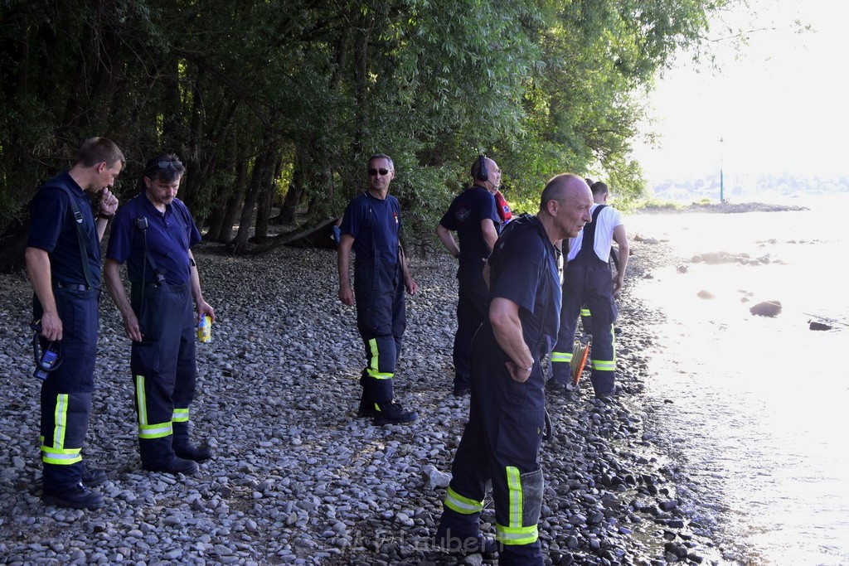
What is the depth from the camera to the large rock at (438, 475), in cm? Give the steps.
Edge pixels: (424, 474), (450, 474)
Physical size across the view ≈ 16.8 cm
Apparent size = 450 - 424 = 26 px
Focal length ≈ 800 px
Depth = focal length · physical size / apparent size = 800 · 16.8 / 26 = 516.9 cm
